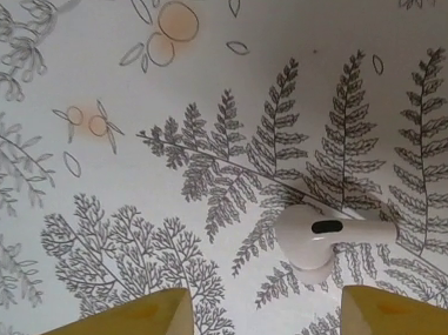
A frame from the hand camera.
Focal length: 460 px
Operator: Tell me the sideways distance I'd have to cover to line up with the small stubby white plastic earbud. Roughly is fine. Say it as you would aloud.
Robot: Right one centimetre.
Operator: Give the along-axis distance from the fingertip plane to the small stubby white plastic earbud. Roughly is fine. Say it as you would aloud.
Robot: Three centimetres.
